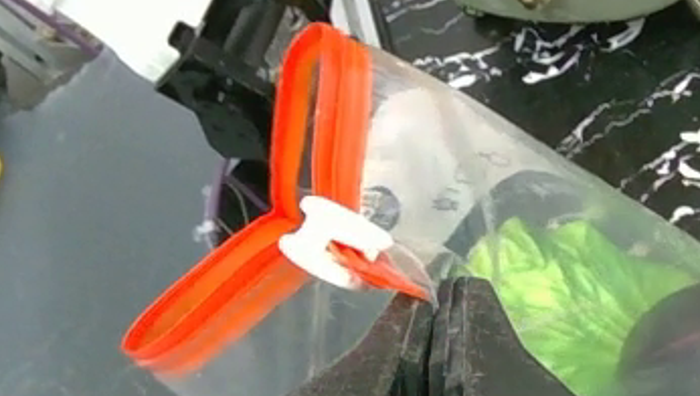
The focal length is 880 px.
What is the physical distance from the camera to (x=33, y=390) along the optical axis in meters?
0.617

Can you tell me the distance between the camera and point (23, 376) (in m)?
0.631

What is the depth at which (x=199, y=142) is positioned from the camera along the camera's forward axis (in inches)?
25.75

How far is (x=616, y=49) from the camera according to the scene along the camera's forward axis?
1.594 ft

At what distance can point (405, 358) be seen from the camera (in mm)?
103

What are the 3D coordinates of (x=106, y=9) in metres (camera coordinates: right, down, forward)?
(-0.112, -0.089, 0.433)

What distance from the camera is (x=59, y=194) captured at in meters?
0.717

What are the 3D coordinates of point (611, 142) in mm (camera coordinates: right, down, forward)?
(141, -30, 456)

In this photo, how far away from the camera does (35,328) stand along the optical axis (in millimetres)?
649

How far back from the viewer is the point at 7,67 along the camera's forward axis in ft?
2.677

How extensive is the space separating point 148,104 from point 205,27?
0.290 metres

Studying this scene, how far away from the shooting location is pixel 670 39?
1.534 ft

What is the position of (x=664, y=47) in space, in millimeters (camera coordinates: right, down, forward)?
(175, -84, 468)

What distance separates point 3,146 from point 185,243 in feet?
0.904
